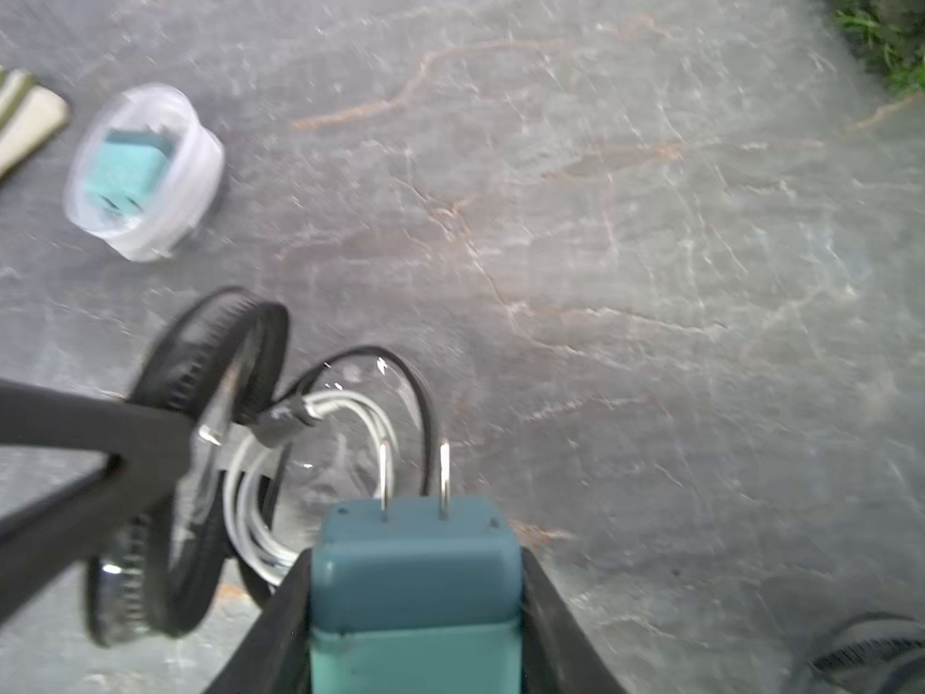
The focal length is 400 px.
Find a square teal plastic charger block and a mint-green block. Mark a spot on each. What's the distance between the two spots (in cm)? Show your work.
Square teal plastic charger block: pixel (416, 579), depth ≈ 7.2 cm
Mint-green block: pixel (452, 669), depth ≈ 7.2 cm
Gap in the image plane ≈ 1.6 cm
Depth gap = 7.2 - 7.2 = 0.0 cm
Distance = √(gap in the image plane² + depth gap²) = √(1.6² + 0.0²) = 1.6 cm
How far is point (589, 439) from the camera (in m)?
0.185
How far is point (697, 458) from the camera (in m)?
0.175
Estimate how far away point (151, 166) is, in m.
0.243
